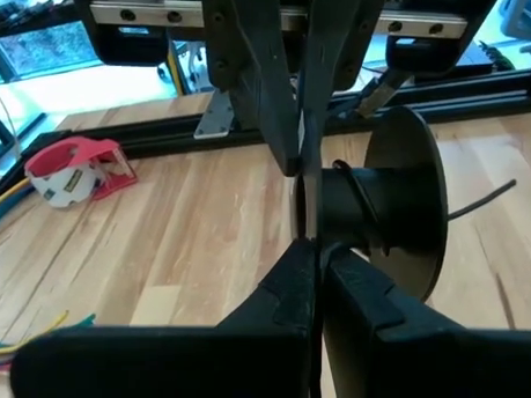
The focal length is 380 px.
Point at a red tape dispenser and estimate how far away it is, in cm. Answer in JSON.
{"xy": [73, 172], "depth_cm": 47.8}
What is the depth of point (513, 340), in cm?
3.4
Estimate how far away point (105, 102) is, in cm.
296.2
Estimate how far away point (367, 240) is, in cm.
12.8
